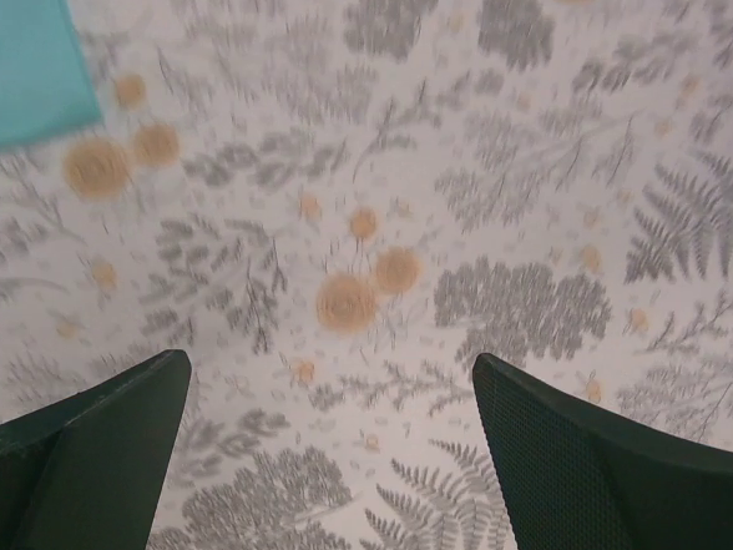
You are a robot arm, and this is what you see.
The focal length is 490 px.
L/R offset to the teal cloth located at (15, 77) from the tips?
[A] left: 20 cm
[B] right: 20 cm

[A]

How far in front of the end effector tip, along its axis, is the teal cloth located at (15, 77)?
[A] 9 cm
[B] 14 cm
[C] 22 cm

[C]

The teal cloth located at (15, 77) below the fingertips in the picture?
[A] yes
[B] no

[B]

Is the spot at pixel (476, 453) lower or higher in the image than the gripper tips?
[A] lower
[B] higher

[A]

